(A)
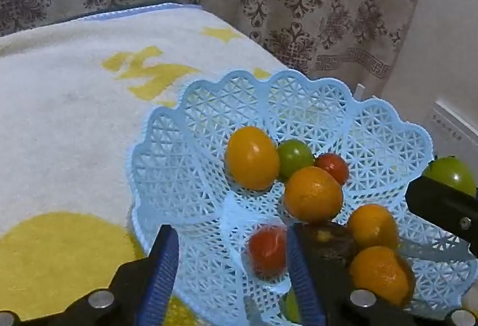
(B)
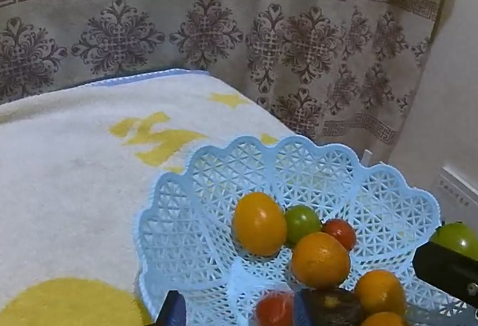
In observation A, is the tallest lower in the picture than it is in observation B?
No.
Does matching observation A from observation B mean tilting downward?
Yes.
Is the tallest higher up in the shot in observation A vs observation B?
Yes.
